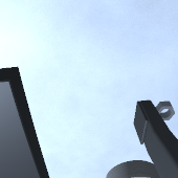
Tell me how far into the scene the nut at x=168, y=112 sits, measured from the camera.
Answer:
~175 mm.
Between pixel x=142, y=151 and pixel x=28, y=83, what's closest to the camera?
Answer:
Pixel x=28, y=83.
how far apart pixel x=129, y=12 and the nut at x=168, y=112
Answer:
~81 mm.
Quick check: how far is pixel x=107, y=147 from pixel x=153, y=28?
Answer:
~103 mm.
